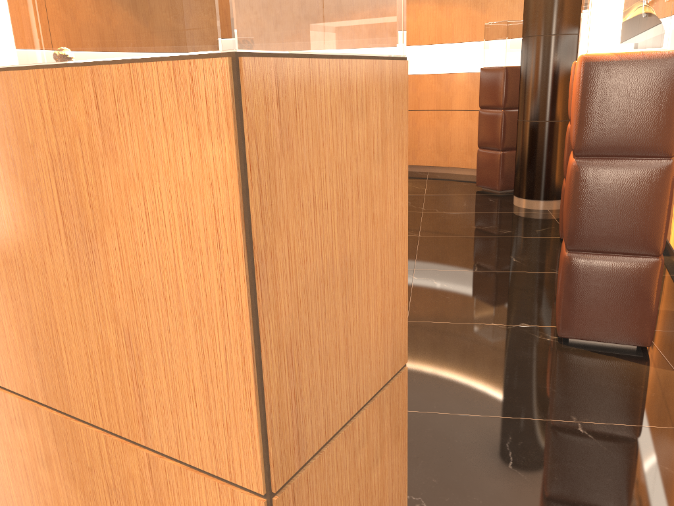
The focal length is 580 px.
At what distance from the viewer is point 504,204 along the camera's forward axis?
661 cm

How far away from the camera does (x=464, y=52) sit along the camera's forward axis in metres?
8.18

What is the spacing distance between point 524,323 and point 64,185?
10.2ft

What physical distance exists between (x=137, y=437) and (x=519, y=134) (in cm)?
612

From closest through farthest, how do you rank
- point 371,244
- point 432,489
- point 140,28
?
point 140,28 → point 371,244 → point 432,489

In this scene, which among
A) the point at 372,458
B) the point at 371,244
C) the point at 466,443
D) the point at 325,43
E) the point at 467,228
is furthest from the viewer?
the point at 467,228

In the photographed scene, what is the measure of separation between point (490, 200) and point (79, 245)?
6.46 metres

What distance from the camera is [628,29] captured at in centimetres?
269

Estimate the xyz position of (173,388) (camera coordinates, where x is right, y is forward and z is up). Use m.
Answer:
(-0.21, 0.75, -0.17)

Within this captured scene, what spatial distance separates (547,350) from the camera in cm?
311

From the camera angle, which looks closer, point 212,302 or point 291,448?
point 212,302

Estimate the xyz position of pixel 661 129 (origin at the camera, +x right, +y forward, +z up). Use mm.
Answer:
(1512, 2722, 575)

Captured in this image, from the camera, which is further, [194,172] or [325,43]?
[325,43]

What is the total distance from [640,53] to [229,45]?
105 inches

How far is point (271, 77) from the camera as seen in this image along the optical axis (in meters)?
0.61

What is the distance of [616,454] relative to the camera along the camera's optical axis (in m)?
2.25

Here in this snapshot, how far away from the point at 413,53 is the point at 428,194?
2542 millimetres

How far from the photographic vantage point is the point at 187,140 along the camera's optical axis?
625 mm

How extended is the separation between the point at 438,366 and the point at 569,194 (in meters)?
1.10

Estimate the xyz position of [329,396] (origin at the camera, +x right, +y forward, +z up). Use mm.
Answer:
(-10, 804, -198)

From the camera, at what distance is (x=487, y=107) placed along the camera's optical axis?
23.4 ft

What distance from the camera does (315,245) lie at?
73 cm

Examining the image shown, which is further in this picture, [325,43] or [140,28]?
[325,43]
